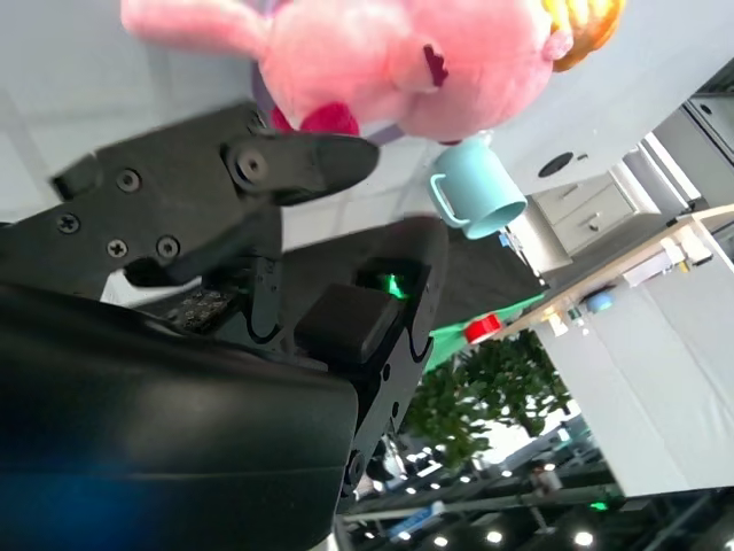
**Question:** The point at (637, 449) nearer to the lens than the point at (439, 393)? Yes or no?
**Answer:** Yes

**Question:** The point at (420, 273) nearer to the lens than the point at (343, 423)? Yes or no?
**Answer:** No

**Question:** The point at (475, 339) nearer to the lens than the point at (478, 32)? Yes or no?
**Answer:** No

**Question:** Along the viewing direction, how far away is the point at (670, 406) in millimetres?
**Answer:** Looks like 2106 mm.

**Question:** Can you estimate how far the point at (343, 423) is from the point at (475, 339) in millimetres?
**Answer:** It comes to 1064 mm.

